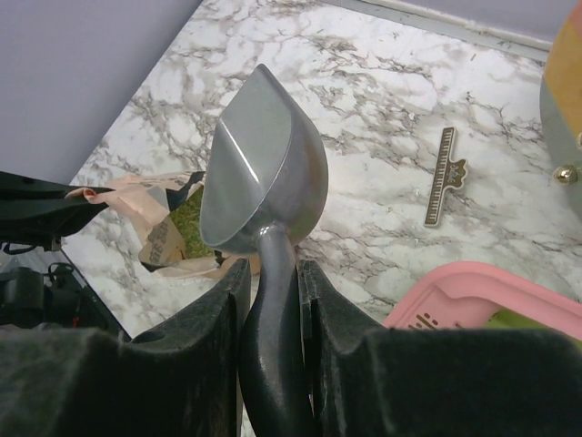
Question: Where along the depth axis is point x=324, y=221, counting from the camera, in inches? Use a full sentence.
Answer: The range from the camera to point x=324, y=221 is 21.3 in.

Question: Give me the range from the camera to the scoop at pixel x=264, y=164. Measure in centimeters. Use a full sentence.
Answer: The range from the camera to the scoop at pixel x=264, y=164 is 15.9 cm.

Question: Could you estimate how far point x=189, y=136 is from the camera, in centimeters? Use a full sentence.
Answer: The z-distance from the camera to point x=189, y=136 is 70.3 cm.

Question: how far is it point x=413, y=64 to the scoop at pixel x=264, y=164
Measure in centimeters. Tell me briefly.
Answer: Straight-line distance, point x=413, y=64 to the scoop at pixel x=264, y=164: 50.6 cm.

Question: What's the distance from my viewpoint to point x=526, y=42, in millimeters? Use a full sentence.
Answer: The camera sees point x=526, y=42 at a depth of 507 mm.

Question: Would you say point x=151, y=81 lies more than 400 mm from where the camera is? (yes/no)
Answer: yes

